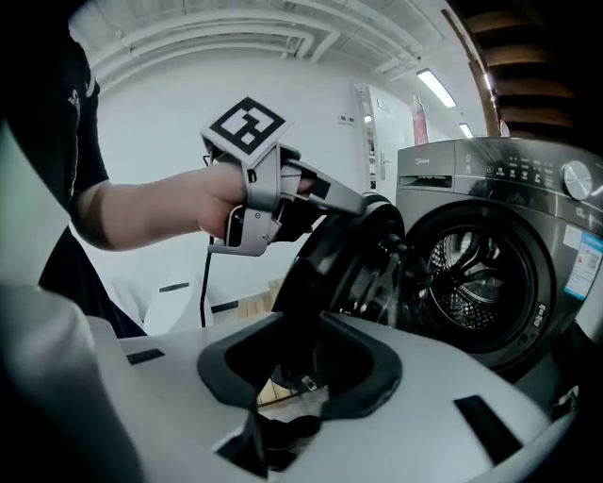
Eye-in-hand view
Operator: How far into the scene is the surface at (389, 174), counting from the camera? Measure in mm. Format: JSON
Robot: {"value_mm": 1508}
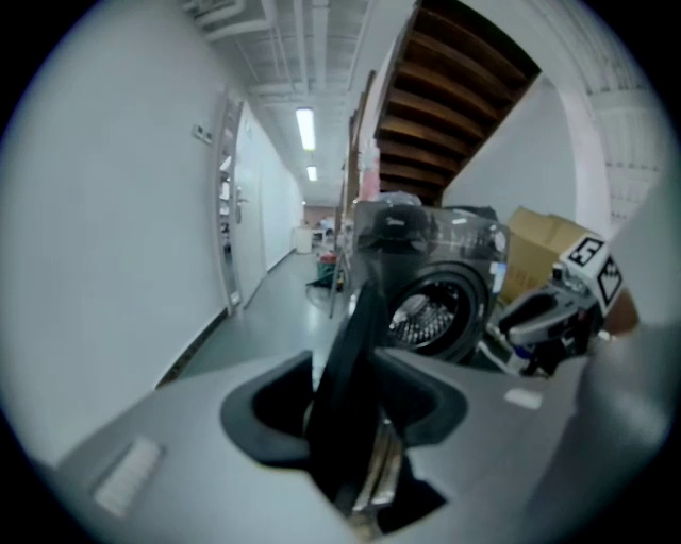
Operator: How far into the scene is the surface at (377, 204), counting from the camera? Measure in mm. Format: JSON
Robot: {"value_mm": 386}
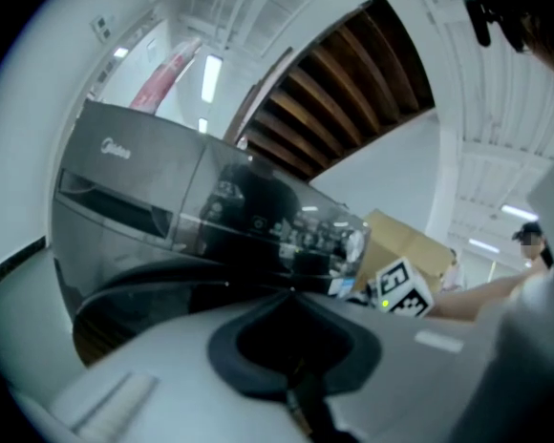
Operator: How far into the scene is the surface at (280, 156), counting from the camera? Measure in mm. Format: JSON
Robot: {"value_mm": 1769}
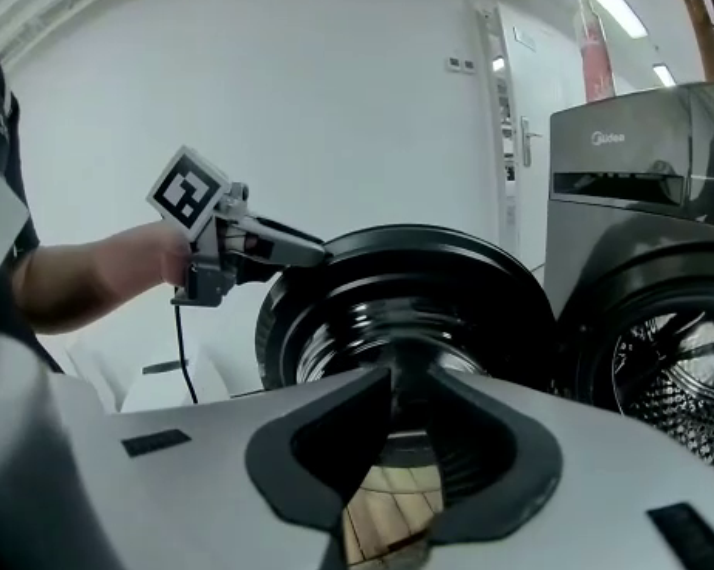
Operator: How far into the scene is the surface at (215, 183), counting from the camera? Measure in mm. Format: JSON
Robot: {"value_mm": 196}
